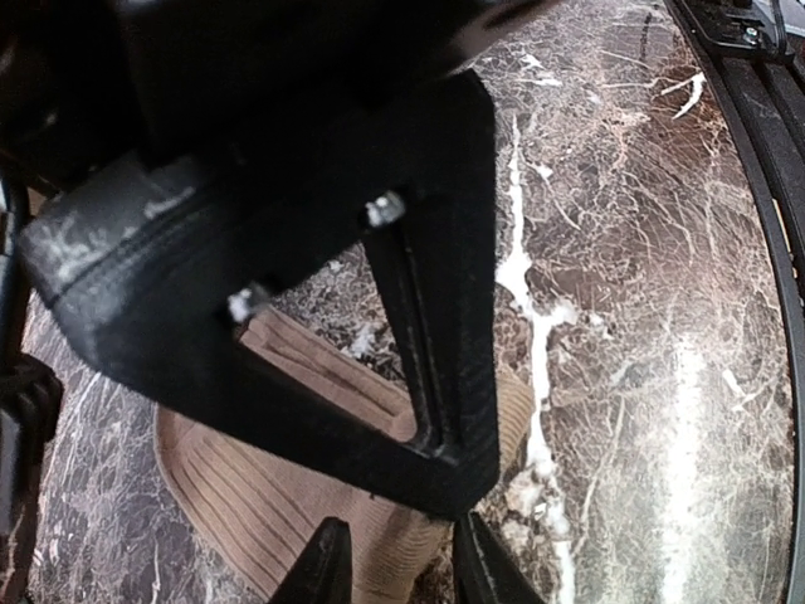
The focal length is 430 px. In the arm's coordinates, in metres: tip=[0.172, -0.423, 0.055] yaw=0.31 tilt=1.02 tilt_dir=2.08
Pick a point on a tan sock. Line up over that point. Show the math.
Tan sock: at (271, 497)
Spot straight below the gripper: (443, 534)
Gap right in the picture ≈ -0.062 m
Gap up in the picture ≈ 0.014 m
Picture right, in the arm's axes = (cos(yaw), sin(yaw)) = (cos(0.31), sin(0.31)) = (0.952, 0.305)
Picture up, in the arm's axes = (-sin(yaw), cos(yaw)) = (-0.305, 0.952)
Move = gap right × picture right + gap up × picture up = -0.062 × (0.952, 0.305) + 0.014 × (-0.305, 0.952) = (-0.063, -0.006) m
Target = tip + move = (0.172, -0.423) + (-0.063, -0.006) = (0.109, -0.429) m
Length of the move = √((-0.063)² + (-0.006)²) = 0.063 m
Lined up already (within 0.02 m)? 0.063 ≥ 0.02, so no
